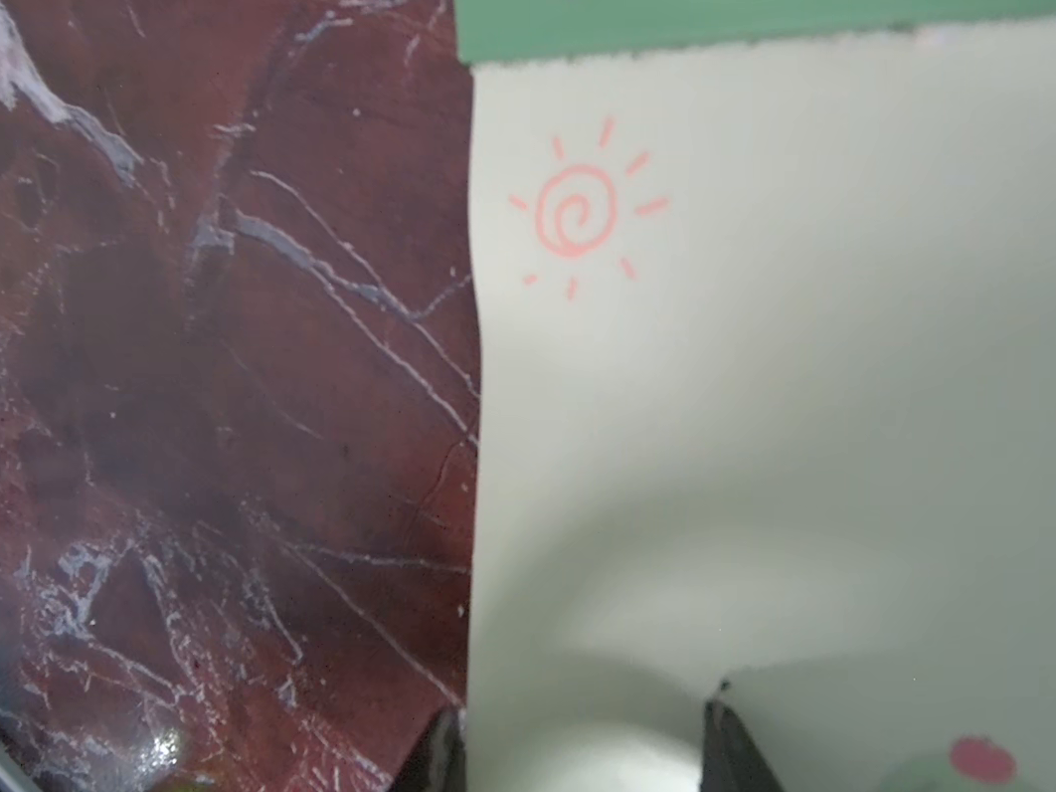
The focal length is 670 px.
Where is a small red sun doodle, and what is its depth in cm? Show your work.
Position in the image: (584, 198)
Edge pixels: (533, 221), (642, 151)
Apparent size = sqrt((642 - 533)^2 + (221 - 151)^2) = 130 px
True size ≈ 1.7 cm
Depth = focal length * true size / apparent size = 670 * 1.7 / 130 = 8.8 cm
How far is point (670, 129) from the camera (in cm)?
8.2
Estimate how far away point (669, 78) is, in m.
0.080
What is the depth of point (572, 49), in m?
0.083
